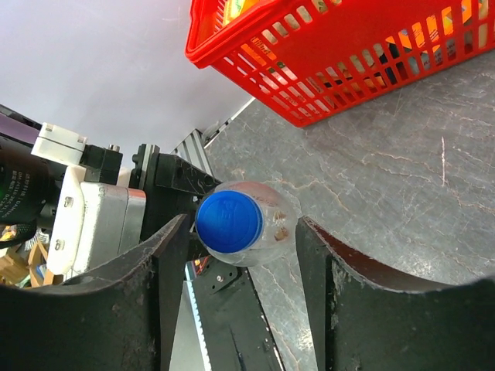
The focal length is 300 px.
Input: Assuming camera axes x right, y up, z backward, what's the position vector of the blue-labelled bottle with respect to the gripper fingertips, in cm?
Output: (0.2, 0.1, 1.0)
